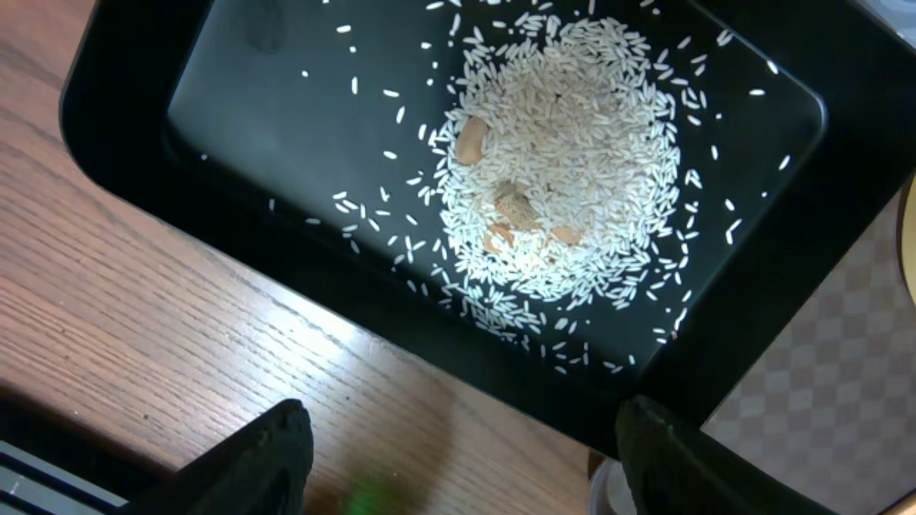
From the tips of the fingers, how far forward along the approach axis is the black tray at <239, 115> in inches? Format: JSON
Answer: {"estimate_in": 5.1}
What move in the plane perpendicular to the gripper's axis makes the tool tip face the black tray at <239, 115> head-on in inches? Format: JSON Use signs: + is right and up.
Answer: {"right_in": -3.6, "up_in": 1.6}
